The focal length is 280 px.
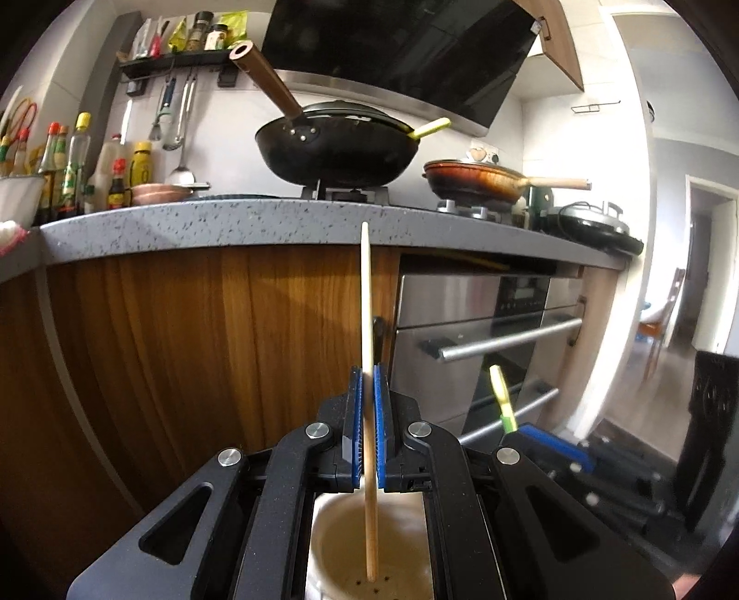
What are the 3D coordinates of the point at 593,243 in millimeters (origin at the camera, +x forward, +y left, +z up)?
(646, -671, 187)

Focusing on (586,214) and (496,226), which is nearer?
(496,226)

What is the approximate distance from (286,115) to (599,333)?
1.173 m

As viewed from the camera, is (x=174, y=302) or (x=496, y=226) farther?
(x=496, y=226)

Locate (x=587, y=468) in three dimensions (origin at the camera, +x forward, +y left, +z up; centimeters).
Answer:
(9.9, -11.6, -8.7)

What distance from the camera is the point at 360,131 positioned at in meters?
0.418

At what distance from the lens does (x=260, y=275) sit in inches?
11.30

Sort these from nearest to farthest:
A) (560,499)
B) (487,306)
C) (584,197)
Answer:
(560,499) < (487,306) < (584,197)

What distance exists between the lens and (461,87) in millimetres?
757

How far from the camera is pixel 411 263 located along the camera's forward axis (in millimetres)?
396

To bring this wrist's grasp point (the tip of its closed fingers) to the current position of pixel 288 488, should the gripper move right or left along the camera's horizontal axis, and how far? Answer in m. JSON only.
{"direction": "left", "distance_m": 0.019}

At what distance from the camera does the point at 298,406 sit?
0.355 m

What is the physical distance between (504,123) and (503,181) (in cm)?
72.3

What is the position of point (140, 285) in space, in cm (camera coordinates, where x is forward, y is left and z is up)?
(22.8, 24.2, 2.0)

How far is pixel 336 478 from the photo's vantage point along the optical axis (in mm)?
64

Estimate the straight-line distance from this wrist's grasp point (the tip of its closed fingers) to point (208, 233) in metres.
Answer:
0.203

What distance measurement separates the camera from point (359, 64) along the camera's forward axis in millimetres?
632

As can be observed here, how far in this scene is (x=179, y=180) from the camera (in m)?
0.612

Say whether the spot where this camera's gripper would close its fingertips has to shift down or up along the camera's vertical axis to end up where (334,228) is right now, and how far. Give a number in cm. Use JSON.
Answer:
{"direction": "up", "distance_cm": 11.2}

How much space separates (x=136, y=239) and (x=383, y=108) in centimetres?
91.7

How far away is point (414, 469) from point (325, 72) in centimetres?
93.4

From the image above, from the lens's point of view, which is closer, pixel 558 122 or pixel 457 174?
pixel 457 174

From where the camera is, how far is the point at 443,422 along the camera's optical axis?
50.5 cm

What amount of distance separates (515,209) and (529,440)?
41.61 inches

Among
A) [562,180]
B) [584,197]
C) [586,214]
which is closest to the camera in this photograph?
[562,180]

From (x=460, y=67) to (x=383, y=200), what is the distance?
0.667m

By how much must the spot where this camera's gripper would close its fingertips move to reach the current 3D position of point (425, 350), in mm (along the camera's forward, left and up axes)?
(289, -83, -34)
